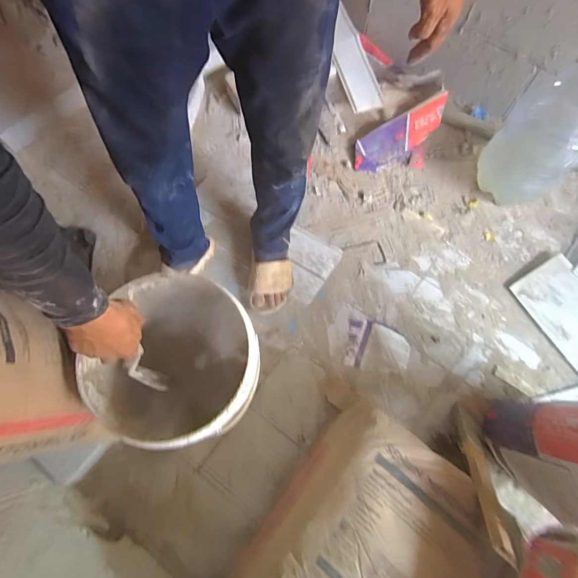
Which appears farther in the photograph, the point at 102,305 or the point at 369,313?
the point at 369,313

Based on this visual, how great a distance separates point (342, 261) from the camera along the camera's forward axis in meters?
1.12

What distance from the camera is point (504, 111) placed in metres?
1.25

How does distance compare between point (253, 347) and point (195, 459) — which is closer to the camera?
point (253, 347)

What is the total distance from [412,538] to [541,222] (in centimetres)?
106.1

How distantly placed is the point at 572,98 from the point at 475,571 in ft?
3.58

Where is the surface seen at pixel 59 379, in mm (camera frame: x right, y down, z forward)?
(-404, 162, 632)

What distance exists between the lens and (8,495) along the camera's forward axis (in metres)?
0.70

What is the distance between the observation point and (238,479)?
35.11 inches

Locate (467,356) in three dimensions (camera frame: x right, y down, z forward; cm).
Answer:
(52.4, 20.1, 102.8)

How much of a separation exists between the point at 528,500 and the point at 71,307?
1.12 meters

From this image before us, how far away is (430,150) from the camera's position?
124.4cm

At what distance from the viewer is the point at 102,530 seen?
83.5 centimetres

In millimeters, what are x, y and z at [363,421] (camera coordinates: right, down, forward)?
(158, 281, 741)

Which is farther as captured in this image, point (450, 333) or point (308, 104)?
point (450, 333)

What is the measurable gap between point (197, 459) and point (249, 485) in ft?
0.51

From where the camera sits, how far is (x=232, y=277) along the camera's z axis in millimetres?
1068

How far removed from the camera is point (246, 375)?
628 mm

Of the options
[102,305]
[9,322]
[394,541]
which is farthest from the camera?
[394,541]

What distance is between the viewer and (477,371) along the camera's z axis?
101.4 centimetres

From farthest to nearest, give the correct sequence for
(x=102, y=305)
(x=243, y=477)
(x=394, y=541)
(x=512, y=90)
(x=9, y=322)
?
(x=512, y=90) > (x=243, y=477) > (x=394, y=541) > (x=9, y=322) > (x=102, y=305)

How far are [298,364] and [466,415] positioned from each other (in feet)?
1.56

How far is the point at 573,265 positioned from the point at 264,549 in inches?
46.43
